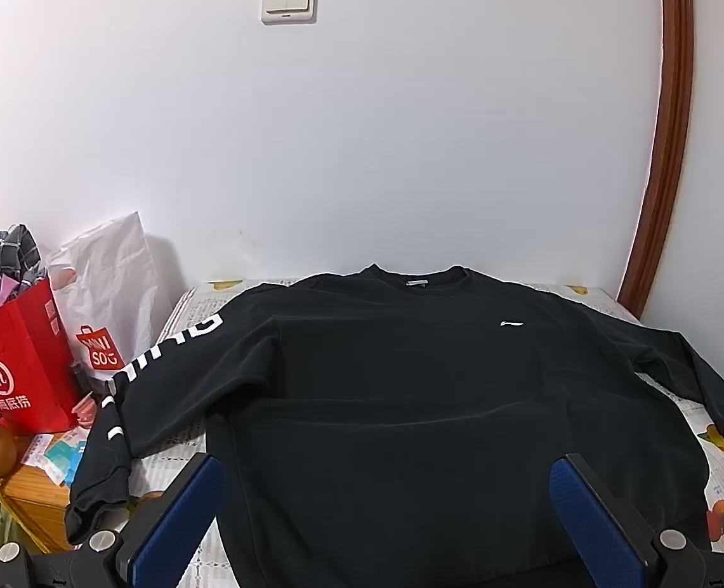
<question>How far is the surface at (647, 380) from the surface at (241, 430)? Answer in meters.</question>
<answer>0.561</answer>
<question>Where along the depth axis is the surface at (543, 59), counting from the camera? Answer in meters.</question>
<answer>0.574</answer>
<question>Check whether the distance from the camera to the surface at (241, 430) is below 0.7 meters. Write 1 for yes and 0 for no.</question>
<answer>1</answer>
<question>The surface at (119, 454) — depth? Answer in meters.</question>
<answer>0.319</answer>
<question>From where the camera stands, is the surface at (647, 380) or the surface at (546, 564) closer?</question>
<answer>surface at (546, 564)</answer>
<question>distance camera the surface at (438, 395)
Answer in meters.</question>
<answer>0.437</answer>
